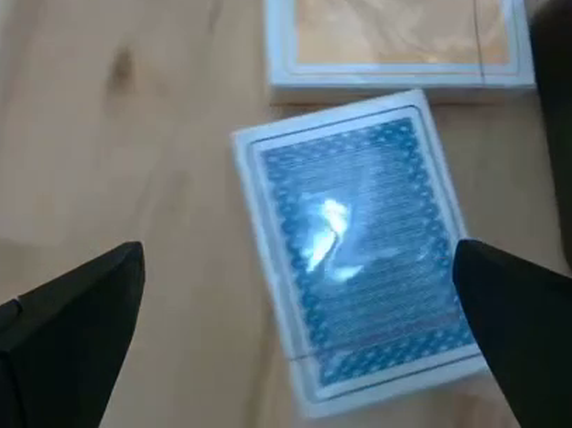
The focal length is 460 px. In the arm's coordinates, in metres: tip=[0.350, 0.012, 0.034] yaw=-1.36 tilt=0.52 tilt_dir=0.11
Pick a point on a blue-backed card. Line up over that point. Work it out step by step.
Blue-backed card: at (363, 253)
Where the gripper would land: (290, 258)
Offset right in the picture ≈ 0.023 m
Offset up in the picture ≈ 0.001 m
Picture right, in the arm's axes = (cos(yaw), sin(yaw)) = (cos(-1.36), sin(-1.36)) = (0.209, -0.978)
Picture up, in the arm's axes = (-sin(yaw), cos(yaw)) = (0.978, 0.209)
Move = offset right × picture right + offset up × picture up = 0.023 × (0.209, -0.978) + 0.001 × (0.978, 0.209) = (0.006, -0.022) m
Goal = tip + move = (0.350, 0.012) + (0.006, -0.022) = (0.356, -0.010) m
Length of the move = √(0.006² + (-0.022)²) = 0.023 m
Lined up already (within 0.02 m)? 0.023 ≥ 0.02, so no
